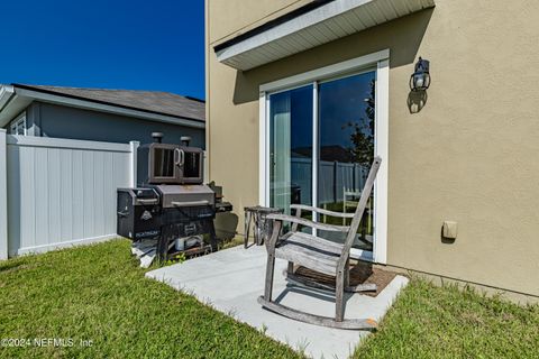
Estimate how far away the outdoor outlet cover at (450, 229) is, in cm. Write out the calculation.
Edge pixels: (450, 220), (450, 238)
True size ≈ 19.1 cm
Apparent size = 238 - 220 = 18 px
Focal length ≈ 280 px
Distance from the camera = focal length * true size / apparent size = 280 * 19.1 / 18 = 297.1 cm
